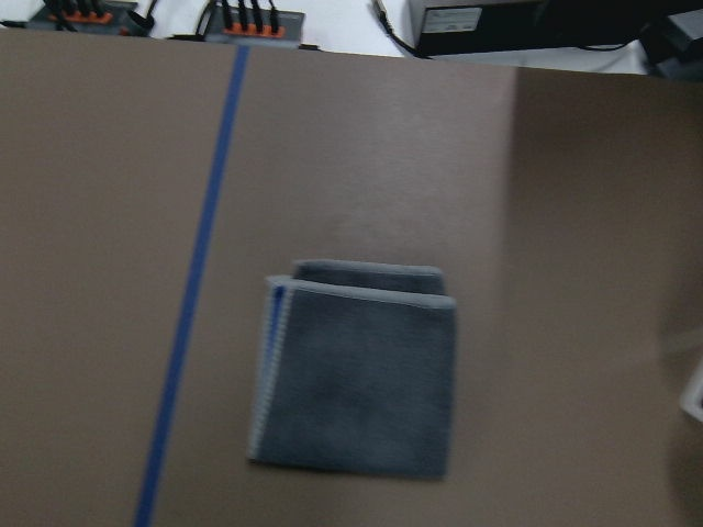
(1) How far is pixel [187, 441] from me, looking through this camera (millimetres)?
Solution: 323 millimetres
(2) Give me the range from the camera to pixel [52, 346]. (in millimetres)
Solution: 335 millimetres
(3) Which has the lower depth value, pixel [114, 468] or pixel [361, 130]?
Solution: pixel [114, 468]
(4) how far away is pixel [594, 262] from the camera in this shot
(in millimetres)
Solution: 359 millimetres
(5) Depth to pixel [341, 497], please. (in millimetres)
Solution: 317 millimetres
(6) Where along the depth axis is pixel [165, 329], counting from the camera (millimetres)?
Solution: 340 millimetres
